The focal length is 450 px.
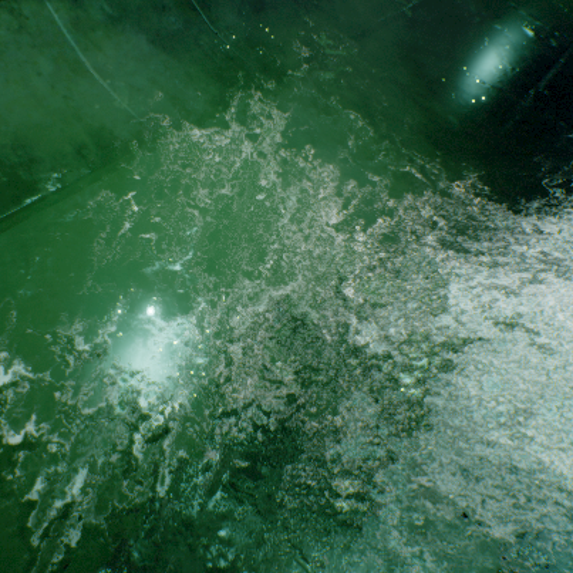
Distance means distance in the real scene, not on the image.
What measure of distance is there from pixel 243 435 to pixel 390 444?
2.41 feet

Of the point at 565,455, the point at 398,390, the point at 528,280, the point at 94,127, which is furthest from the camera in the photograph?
the point at 528,280

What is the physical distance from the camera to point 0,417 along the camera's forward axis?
2001mm

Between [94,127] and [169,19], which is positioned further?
[169,19]

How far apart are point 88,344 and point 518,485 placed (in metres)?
2.15

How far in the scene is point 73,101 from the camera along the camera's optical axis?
2.84 m

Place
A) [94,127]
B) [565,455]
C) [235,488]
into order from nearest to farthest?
1. [235,488]
2. [565,455]
3. [94,127]

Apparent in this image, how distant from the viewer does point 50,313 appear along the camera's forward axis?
230cm

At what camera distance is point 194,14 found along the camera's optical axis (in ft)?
12.0

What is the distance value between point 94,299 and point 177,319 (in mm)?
467

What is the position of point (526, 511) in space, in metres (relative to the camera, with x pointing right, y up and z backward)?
(1.02, -0.96, -2.22)

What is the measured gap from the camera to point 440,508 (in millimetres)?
2231

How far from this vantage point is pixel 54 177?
2557mm

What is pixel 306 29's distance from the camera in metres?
4.31

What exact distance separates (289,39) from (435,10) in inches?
109

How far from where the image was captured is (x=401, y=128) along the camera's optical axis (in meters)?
4.18

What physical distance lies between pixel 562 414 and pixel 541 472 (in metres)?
0.37

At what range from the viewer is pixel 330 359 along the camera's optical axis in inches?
102

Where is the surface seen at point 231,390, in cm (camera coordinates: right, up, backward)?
(-31, -54, -245)

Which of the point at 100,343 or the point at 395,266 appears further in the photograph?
the point at 395,266

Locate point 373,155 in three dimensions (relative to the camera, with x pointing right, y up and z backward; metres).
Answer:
(0.71, 1.11, -3.85)

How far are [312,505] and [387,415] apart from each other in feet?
2.01

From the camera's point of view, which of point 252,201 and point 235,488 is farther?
point 252,201
